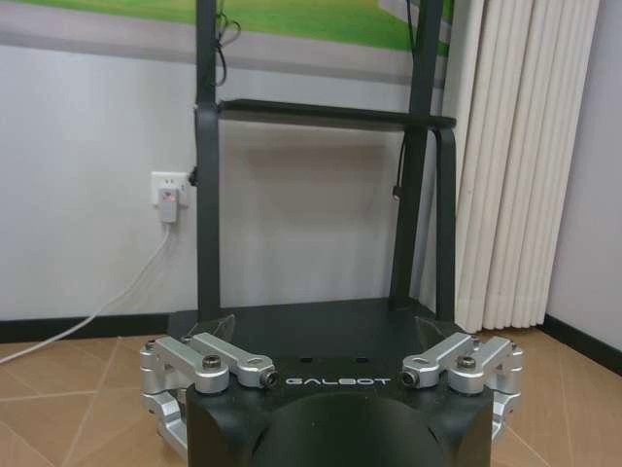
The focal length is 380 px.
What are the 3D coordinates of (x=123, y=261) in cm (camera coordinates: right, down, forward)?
(-46.4, 6.1, 96.5)

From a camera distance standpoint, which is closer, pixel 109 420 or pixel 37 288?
pixel 109 420

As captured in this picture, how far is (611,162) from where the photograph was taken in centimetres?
96.8

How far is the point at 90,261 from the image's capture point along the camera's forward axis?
945 mm

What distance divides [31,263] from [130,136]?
0.391m

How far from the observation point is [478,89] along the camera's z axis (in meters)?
0.935

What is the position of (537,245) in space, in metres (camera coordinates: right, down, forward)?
(0.658, 0.024, 1.074)

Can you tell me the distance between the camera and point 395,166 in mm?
1082

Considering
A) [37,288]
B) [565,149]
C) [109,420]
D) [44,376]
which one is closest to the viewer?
[109,420]

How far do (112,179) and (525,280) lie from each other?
45.04 inches

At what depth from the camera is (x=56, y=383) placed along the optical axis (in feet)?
2.627

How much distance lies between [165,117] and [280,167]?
0.997ft

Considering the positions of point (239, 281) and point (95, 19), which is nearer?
point (95, 19)

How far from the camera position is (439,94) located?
1.051 meters

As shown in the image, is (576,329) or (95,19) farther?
(576,329)

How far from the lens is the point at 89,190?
90.6 centimetres

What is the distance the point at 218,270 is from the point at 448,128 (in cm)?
57.4

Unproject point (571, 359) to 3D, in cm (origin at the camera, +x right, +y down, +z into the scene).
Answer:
(71.7, 32.9, 101.7)

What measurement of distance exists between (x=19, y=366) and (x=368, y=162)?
979 mm

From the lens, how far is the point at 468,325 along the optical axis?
105.8cm

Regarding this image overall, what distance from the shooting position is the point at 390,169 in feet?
3.542

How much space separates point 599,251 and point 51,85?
1409mm

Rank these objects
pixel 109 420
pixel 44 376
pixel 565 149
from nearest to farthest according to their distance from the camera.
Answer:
pixel 109 420 → pixel 44 376 → pixel 565 149
